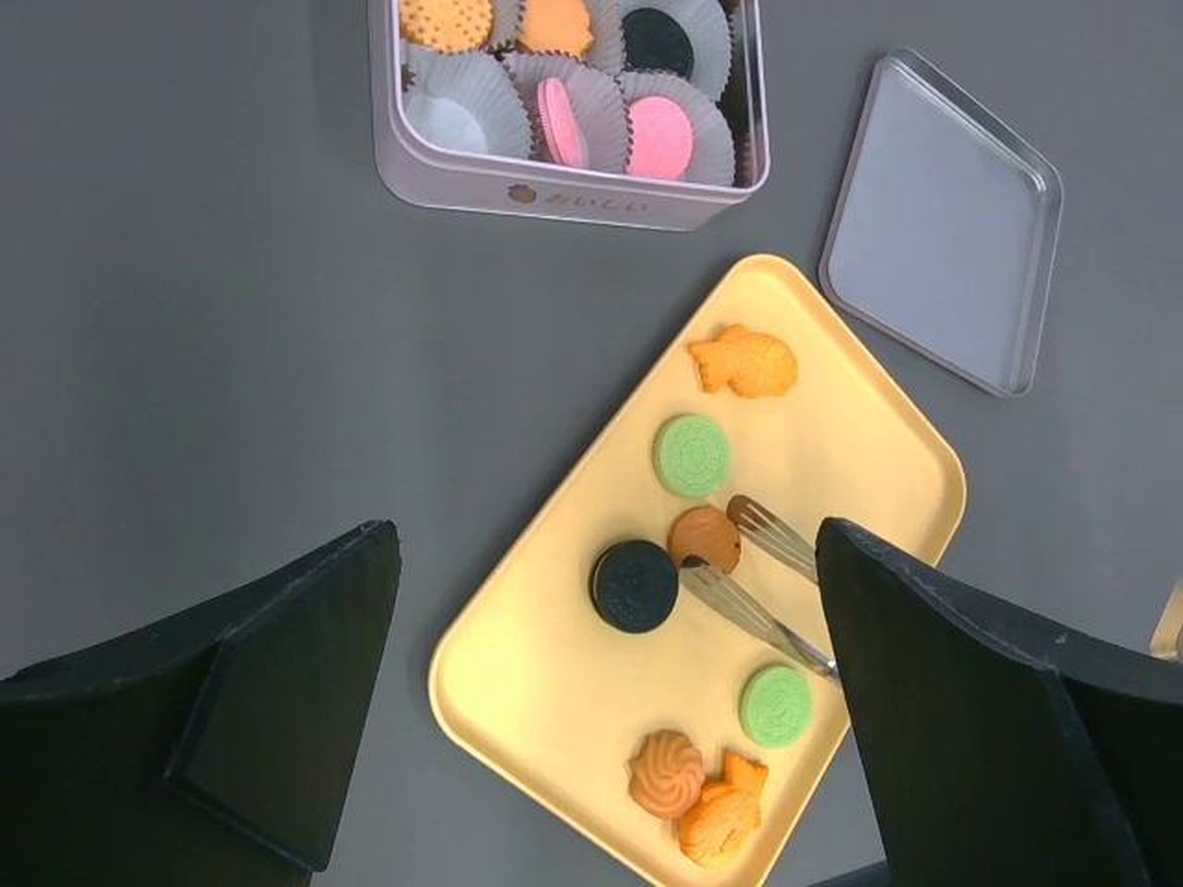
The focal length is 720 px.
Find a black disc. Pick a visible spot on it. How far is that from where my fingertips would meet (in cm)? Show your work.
Where the fingertips would meet: pixel (605, 538), depth ≈ 14.9 cm
Black disc: pixel (634, 584), depth ≈ 35.6 cm
Forward = object depth − fingertip depth = 35.6 − 14.9 = 20.7 cm
Right of the fingertips ≈ 1.6 cm
Down from the fingertips ≈ 5.0 cm
Straight-line distance = √(forward² + right² + down²) = √(20.7² + 1.6² + 5.0²) = 21.4 cm
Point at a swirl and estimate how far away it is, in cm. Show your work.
Pixel: (666, 773)
Opposite edges: (645, 808), (690, 740)
Size in pixels = √((690 − 645)² + (808 − 740)²) = 82 px
Actual size ≈ 3.9 cm
Distance from the camera = focal length × actual size / size in pixels = 720 × 3.9 / 82 = 34.2 cm
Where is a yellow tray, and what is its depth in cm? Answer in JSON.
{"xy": [518, 684], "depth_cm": 33.9}
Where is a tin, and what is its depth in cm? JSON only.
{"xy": [555, 194], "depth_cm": 33.4}
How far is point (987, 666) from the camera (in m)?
0.080
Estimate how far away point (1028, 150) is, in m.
0.513
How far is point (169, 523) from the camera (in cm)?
28.7
